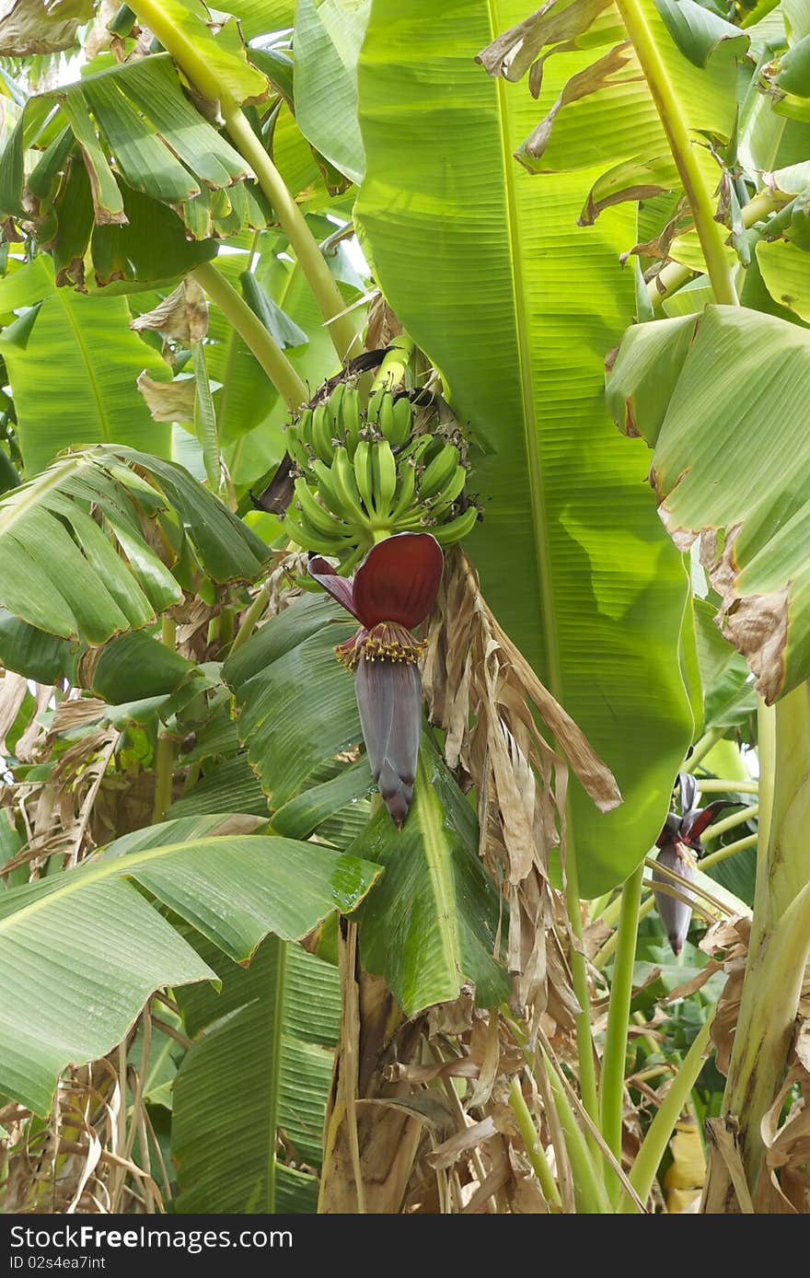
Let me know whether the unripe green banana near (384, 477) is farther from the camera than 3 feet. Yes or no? Yes.
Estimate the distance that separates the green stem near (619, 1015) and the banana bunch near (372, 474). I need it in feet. 2.6 feet.
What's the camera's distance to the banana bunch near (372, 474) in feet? 6.2 feet.
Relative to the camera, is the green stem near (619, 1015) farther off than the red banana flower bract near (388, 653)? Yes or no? Yes.
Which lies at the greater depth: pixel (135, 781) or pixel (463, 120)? Pixel (135, 781).
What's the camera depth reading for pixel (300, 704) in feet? 6.6 feet.
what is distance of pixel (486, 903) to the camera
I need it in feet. 6.1 feet.
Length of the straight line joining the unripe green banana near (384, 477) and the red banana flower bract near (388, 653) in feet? 0.7 feet.
